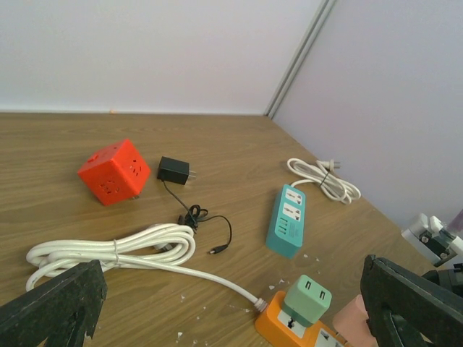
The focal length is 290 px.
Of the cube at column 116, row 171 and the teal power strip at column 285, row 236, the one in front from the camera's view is the cube.
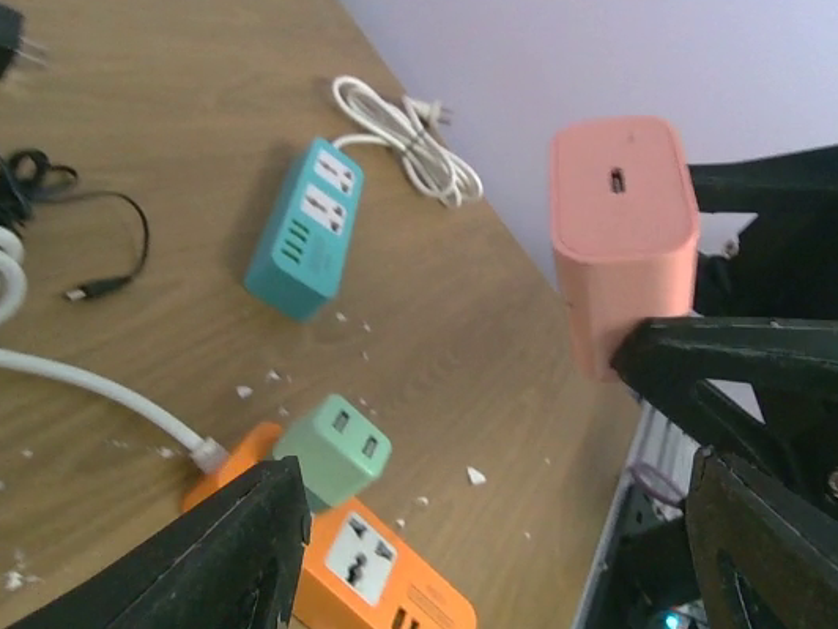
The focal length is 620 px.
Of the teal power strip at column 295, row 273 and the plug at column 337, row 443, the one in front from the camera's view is the plug.
